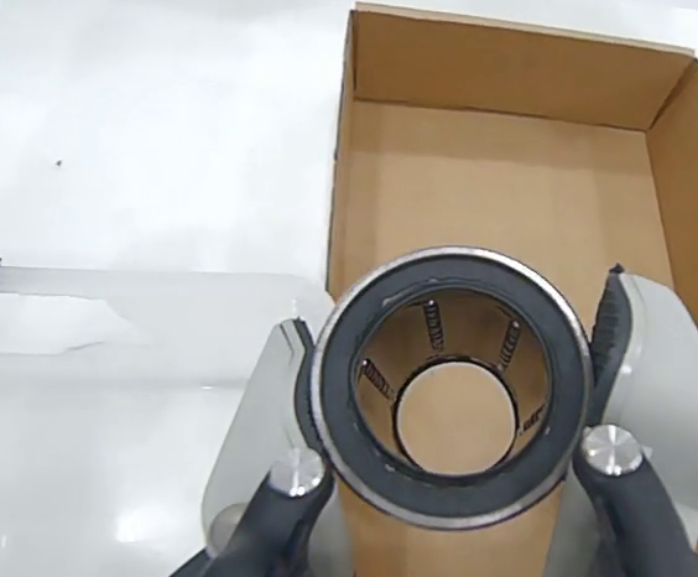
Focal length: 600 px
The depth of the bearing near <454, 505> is 10.2cm.
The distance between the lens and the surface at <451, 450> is 29.0cm.
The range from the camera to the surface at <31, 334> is 26.5cm.
